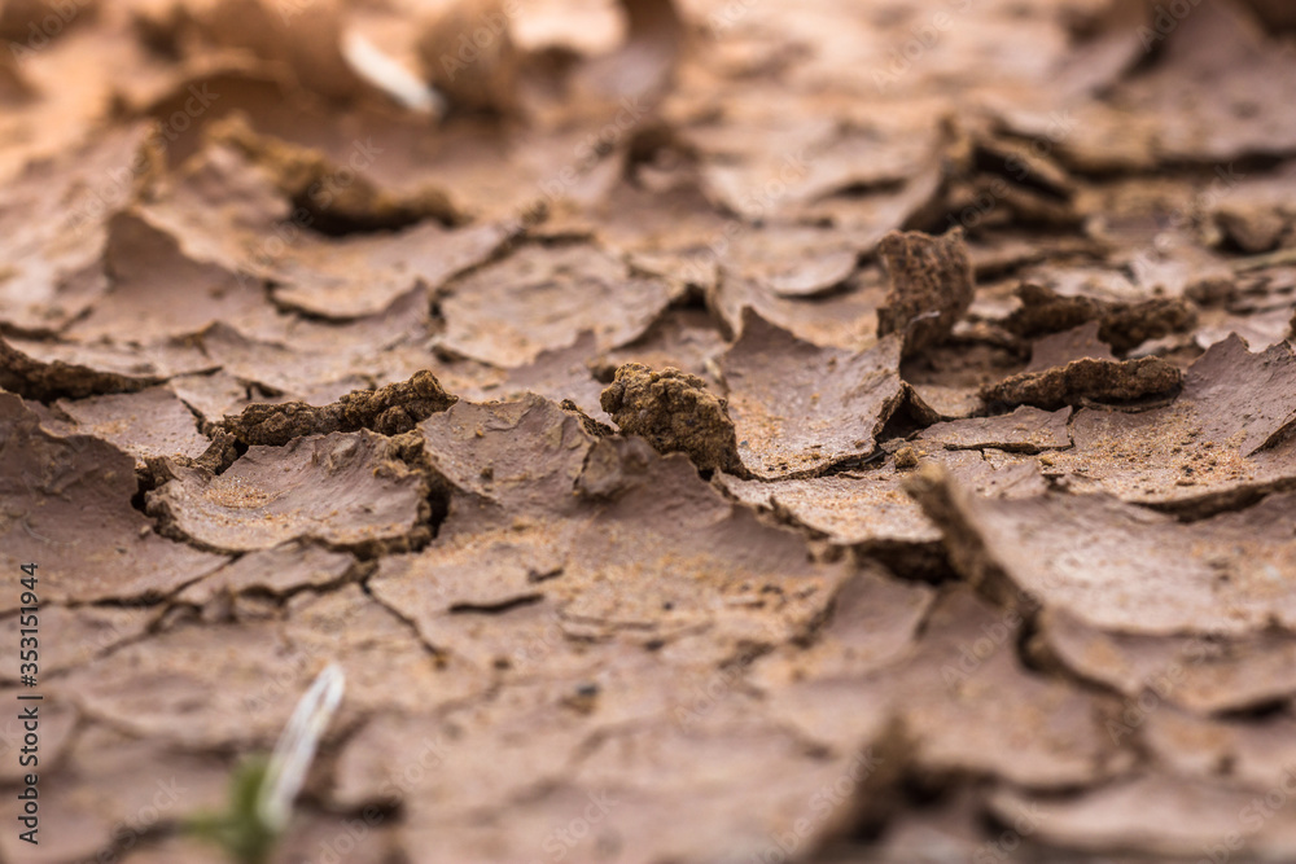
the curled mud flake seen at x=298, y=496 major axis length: 3.0 cm
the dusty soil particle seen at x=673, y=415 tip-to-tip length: 1.6 cm
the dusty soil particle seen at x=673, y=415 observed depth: 17.4 cm
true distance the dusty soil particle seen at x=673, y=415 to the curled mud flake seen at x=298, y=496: 4.1 cm
